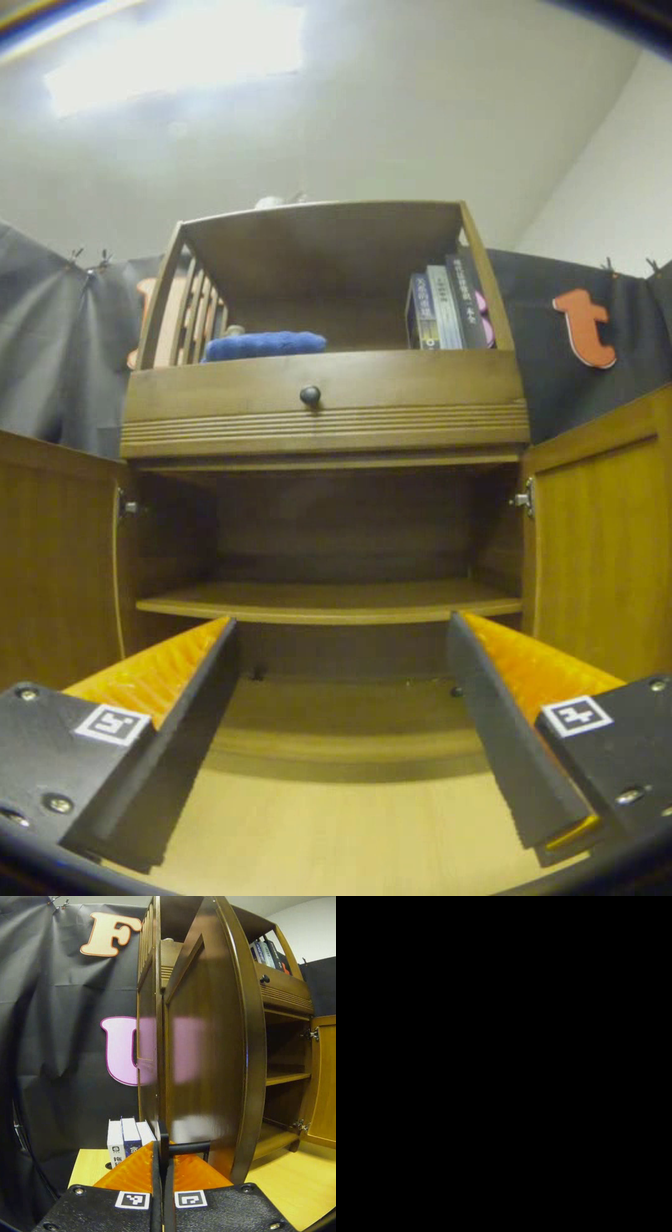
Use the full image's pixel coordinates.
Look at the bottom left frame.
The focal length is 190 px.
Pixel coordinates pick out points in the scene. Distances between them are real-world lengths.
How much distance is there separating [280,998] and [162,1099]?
0.431m

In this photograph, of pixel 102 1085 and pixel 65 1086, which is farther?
pixel 102 1085

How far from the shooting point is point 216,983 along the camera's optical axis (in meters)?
0.114

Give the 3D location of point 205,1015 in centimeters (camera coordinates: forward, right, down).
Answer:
(14.4, 3.1, -4.5)

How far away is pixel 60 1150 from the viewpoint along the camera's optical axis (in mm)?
518

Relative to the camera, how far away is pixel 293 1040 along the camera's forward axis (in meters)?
0.579

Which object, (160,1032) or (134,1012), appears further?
(134,1012)

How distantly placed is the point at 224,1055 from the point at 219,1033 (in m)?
0.019

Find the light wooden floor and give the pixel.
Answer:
[310, 1181]

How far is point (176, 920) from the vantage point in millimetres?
561

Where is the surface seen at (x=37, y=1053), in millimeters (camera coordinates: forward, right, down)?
(459, -397, -34)

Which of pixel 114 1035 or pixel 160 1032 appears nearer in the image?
pixel 160 1032

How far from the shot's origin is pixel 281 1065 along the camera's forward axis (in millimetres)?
653

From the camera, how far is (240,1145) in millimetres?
91

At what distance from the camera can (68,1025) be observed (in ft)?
1.845

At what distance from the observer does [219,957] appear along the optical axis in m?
0.103

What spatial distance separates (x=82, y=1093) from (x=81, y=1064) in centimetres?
12.3

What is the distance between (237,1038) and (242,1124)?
0.178 feet
